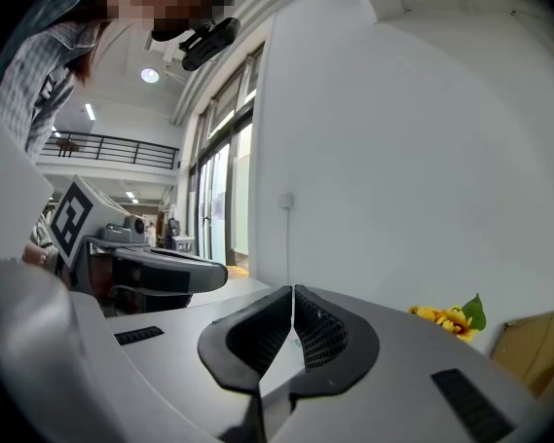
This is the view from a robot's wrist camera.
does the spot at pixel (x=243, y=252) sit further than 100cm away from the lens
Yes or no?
yes

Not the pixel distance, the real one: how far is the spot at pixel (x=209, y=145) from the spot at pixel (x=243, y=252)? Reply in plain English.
Approximately 218cm.

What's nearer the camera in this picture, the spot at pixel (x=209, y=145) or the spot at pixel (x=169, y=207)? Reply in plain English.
It's the spot at pixel (x=209, y=145).

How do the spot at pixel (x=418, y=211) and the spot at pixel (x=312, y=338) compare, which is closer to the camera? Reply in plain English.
Looks like the spot at pixel (x=312, y=338).

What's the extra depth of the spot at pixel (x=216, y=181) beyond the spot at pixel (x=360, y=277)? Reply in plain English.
The spot at pixel (x=216, y=181) is 186cm farther back.

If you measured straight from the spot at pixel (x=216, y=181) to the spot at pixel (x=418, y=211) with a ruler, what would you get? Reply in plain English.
The distance is about 261cm.

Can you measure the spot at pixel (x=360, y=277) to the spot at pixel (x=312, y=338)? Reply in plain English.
Straight line: 58cm.

